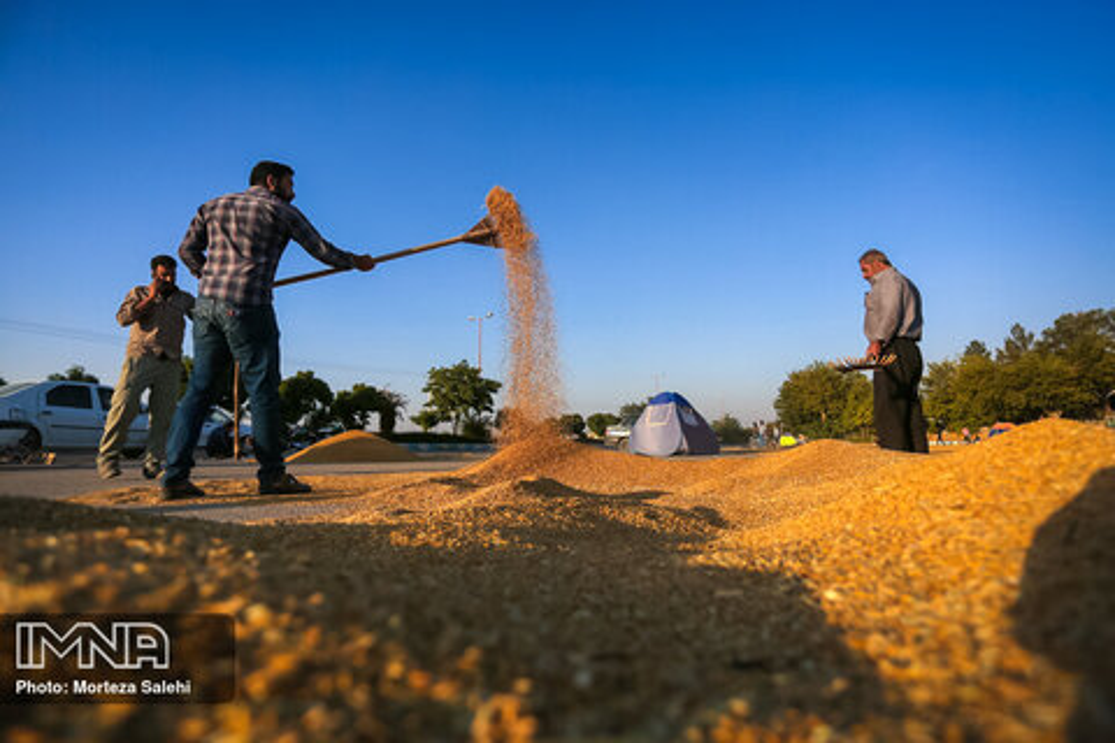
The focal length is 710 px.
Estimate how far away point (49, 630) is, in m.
1.491
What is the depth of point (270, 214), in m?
3.891
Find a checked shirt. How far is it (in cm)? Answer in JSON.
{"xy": [249, 244], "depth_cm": 383.5}
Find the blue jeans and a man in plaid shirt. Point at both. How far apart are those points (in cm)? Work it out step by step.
Blue jeans: pixel (207, 372), depth ~ 384.4 cm
Man in plaid shirt: pixel (242, 316), depth ~ 375.1 cm
Difference across the image ~ 37.1 cm
Depth difference = 384.4 - 375.1 = 9.3 cm
Total distance = sqrt(difference across the image**2 + depth difference**2) = sqrt(37.1**2 + 9.3**2) = 38.2 cm
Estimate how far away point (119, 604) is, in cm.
149.0
